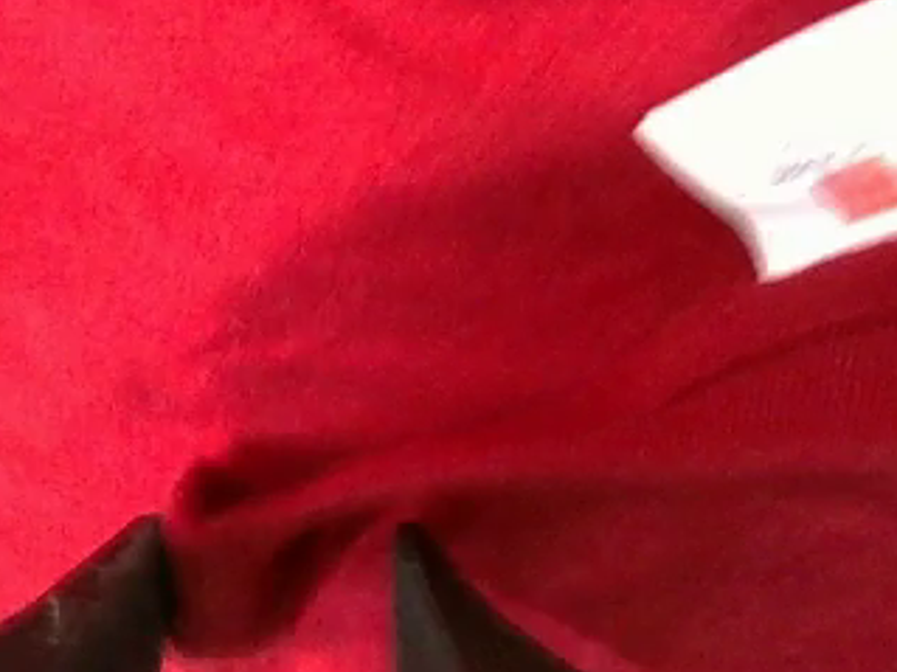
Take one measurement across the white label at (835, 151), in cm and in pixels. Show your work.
Physical size ≈ 2.2 cm
Opposite edges: (782, 44), (880, 240)
Apparent size = sqrt((880 - 782)^2 + (240 - 44)^2) = 219 px
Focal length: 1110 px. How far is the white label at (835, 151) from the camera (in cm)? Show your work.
Depth = focal length * physical size / apparent size = 1110 * 2.2 / 219 = 11.2 cm
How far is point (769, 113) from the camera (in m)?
0.110
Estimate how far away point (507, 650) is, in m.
0.099
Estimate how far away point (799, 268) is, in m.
0.115
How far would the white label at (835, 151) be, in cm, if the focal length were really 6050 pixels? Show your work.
Depth = focal length * physical size / apparent size = 6050 * 2.2 / 219 = 60.8 cm
